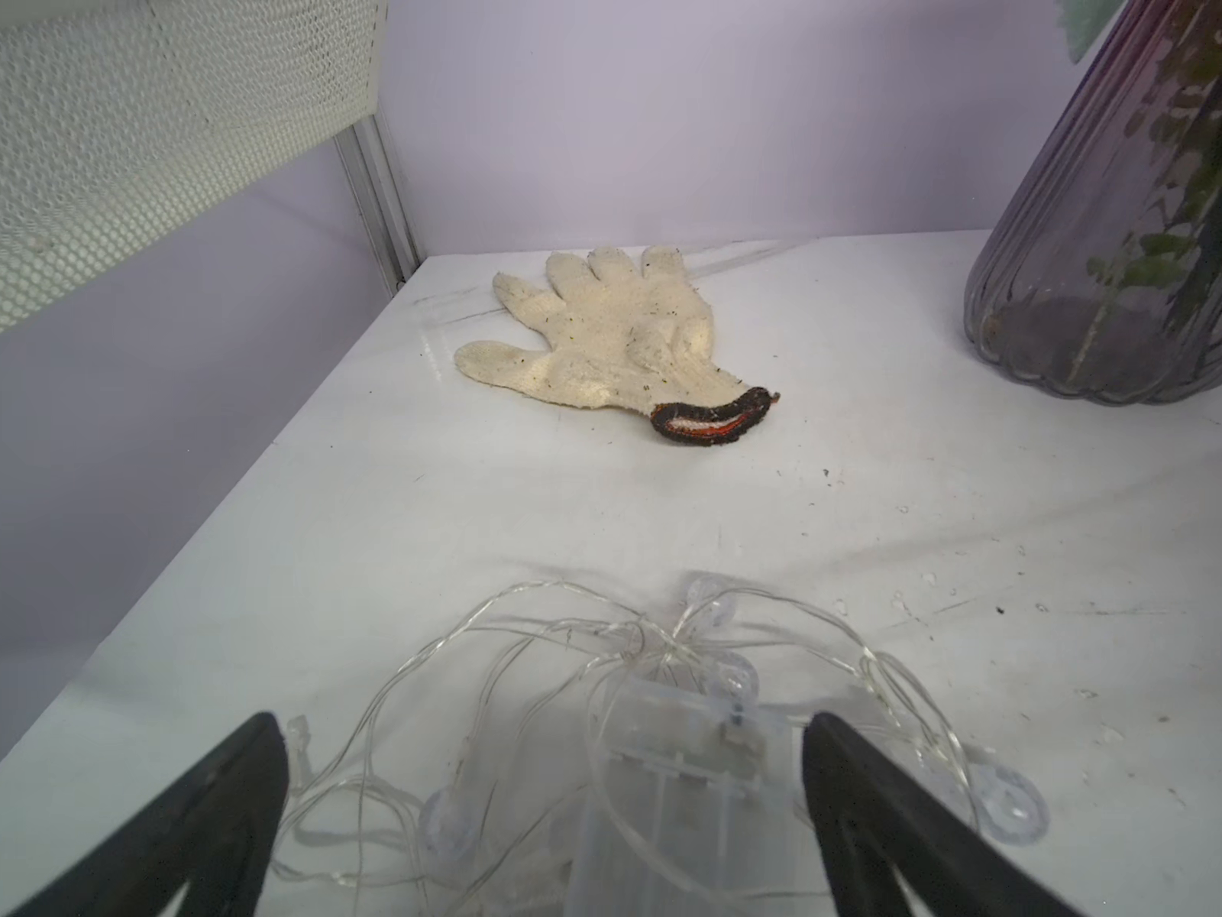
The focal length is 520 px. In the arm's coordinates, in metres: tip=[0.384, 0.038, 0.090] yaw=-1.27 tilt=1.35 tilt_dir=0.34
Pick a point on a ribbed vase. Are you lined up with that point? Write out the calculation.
Ribbed vase: pixel (1139, 237)
Spot straight below the gripper: (595, 863)
Gap right in the picture ≈ 0.221 m
Gap up in the picture ≈ 0.151 m
Picture right, in the arm's axes = (cos(yaw), sin(yaw)) = (cos(-1.27), sin(-1.27)) = (0.296, -0.955)
Picture up, in the arm's axes = (-sin(yaw), cos(yaw)) = (0.955, 0.296)
Move = gap right × picture right + gap up × picture up = 0.221 × (0.296, -0.955) + 0.151 × (0.955, 0.296) = (0.210, -0.166) m
Target = tip + move = (0.384, 0.038) + (0.210, -0.166) = (0.594, -0.128) m
Distance to move = √(0.210² + (-0.166)²) = 0.268 m
Lined up (within 0.02 m)? 0.268 ≥ 0.02, so no
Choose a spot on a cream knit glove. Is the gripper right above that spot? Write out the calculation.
Cream knit glove: pixel (617, 332)
Spot straight below the gripper: (595, 863)
Gap right in the picture ≈ 0.031 m
Gap up in the picture ≈ 0.243 m
Picture right, in the arm's axes = (cos(yaw), sin(yaw)) = (cos(-1.27), sin(-1.27)) = (0.296, -0.955)
Picture up, in the arm's axes = (-sin(yaw), cos(yaw)) = (0.955, 0.296)
Move = gap right × picture right + gap up × picture up = 0.031 × (0.296, -0.955) + 0.243 × (0.955, 0.296) = (0.241, 0.042) m
Target = tip + move = (0.384, 0.038) + (0.241, 0.042) = (0.625, 0.080) m
Distance to move = √(0.241² + 0.042²) = 0.245 m
Lined up (within 0.02 m)? 0.245 ≥ 0.02, so no
